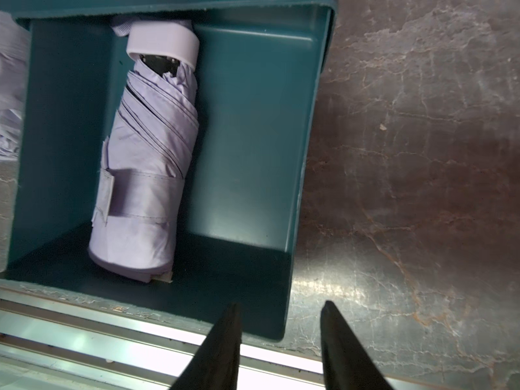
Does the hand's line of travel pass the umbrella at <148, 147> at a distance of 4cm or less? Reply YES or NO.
NO

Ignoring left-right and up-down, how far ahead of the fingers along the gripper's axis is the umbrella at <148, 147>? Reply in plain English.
For the fingertips to be even with the umbrella at <148, 147>, the arm must advance 9cm.

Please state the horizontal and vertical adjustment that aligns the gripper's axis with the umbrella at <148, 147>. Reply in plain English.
The sideways and vertical offset from the gripper's axis to the umbrella at <148, 147> is 9cm to the left and 5cm up.

